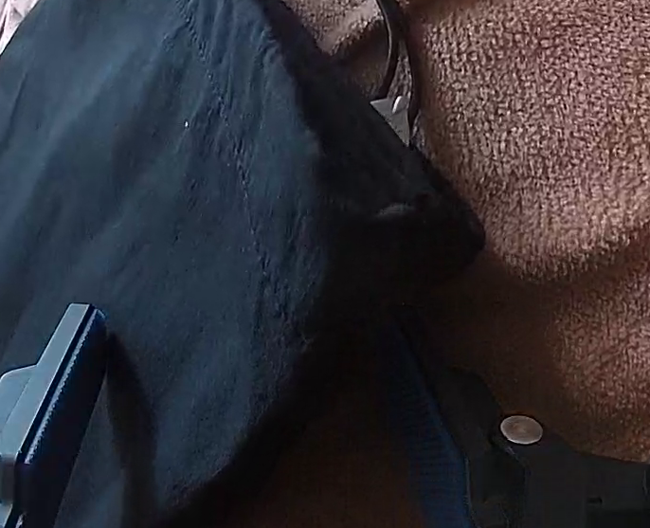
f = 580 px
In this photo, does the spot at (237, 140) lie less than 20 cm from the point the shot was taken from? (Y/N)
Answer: Y
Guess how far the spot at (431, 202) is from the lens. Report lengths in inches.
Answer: 3.9
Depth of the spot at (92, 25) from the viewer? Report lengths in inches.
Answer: 6.9
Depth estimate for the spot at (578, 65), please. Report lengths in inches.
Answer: 4.2
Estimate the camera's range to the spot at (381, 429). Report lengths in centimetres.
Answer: 12.0
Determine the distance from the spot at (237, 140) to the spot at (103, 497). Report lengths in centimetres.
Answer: 8.7
